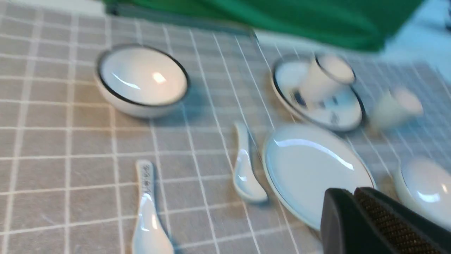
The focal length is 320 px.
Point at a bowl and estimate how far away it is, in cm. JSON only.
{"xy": [141, 77], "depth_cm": 43.5}
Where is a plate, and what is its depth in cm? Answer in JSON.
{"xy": [312, 164], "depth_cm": 47.3}
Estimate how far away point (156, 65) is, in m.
0.44
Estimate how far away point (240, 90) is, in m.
0.53
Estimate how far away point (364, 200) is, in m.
0.10
